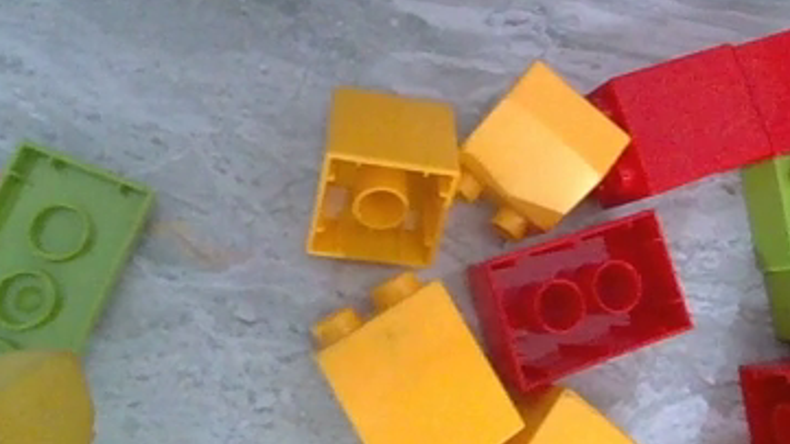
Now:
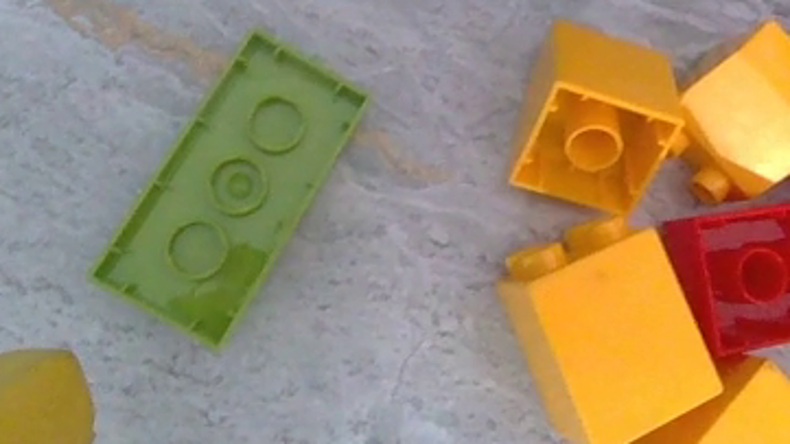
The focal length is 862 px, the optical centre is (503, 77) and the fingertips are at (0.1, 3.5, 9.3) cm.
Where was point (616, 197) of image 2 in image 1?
[415, 250]
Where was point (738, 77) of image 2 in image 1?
[512, 120]
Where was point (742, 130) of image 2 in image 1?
[525, 169]
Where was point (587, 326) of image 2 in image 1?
[381, 386]
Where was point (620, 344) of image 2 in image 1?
[415, 398]
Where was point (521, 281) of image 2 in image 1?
[318, 349]
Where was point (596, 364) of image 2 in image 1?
[394, 420]
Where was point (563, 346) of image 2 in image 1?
[359, 408]
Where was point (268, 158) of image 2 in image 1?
[55, 267]
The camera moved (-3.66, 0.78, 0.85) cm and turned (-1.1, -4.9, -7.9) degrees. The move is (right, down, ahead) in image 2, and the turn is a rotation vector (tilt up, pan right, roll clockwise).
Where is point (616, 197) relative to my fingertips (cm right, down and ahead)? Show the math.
Match in image 1: (415, 250)
Lens distortion: small
Corrected for the turn = (415, 250) rotated by (1.1, 4.9, 7.9) degrees = (467, 223)
Disparity in x = 467 − 616 = -149 px
Pixels from centre = 467 − 503 = -36 px
Depth = (focal length × move right − pixels from centre × move ahead) / disparity = (862 × (-3.66) − (-36) × 0.85) / (-149) = (-3154.92 − (-30.6)) / (-149) = -3124.32 / (-149) = 21.0 cm
Right of the camera = (x − centre x) × depth / focal length = (616 − 503) × 21.0 / 862 = 2.8 cm
Down from the camera = (y − centre y) × depth / focal length = (197 − 77) × 21.0 / 862 = 2.9 cm
Offset = (right, down, depth) − fingertips = (2.8, 2.9, 21.0) − (0.1, 3.5, 9.3) = (2.7, -0.6, 11.7) cm
Between the fingers? no
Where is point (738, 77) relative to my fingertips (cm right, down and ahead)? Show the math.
Match in image 1: (512, 120)
Lens distortion: small
Corrected for the turn = (512, 120) rotated by (1.1, 4.9, 7.9) degrees = (581, 110)
Disparity in x = 581 − 738 = -157 px
Pixels from centre = 581 − 503 = 78 px
Depth = (focal length × move right − pixels from centre × move ahead) / disparity = (862 × (-3.66) − 78 × 0.85) / (-157) = (-3154.92 − 66.3) / (-157) = -3221.22 / (-157) = 20.5 cm
Right of the camera = (x − centre x) × depth / focal length = (738 − 503) × 20.5 / 862 = 5.6 cm
Down from the camera = (y − centre y) × depth / focal length = (77 − 77) × 20.5 / 862 = 0.0 cm
Offset = (right, down, depth) − fingertips = (5.6, 0.0, 20.5) − (0.1, 3.5, 9.3) = (5.5, -3.5, 11.2) cm
Between the fingers? no
